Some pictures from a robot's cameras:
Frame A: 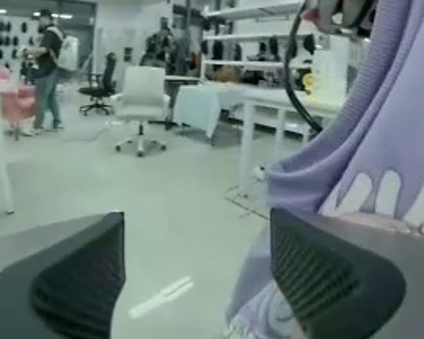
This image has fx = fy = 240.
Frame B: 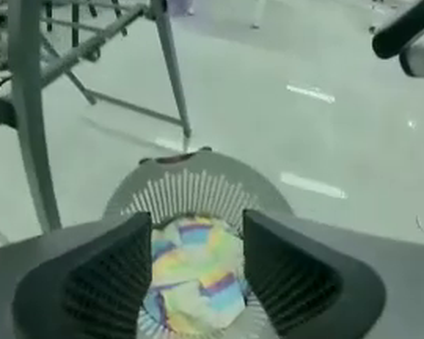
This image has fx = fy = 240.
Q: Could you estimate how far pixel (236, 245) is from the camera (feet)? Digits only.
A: 2
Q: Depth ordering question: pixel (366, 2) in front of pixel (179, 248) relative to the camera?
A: No
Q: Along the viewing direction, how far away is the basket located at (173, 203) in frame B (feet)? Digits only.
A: 2
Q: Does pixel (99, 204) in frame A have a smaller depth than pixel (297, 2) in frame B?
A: Yes
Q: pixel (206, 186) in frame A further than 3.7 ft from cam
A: Yes
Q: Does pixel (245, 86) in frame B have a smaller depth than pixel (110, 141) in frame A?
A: Yes
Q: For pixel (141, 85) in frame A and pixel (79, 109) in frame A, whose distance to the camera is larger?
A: pixel (79, 109) in frame A
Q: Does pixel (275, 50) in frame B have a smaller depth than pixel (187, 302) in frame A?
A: No
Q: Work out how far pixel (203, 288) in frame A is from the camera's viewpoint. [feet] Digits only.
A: 3
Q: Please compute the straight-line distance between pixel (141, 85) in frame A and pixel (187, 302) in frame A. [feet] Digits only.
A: 7
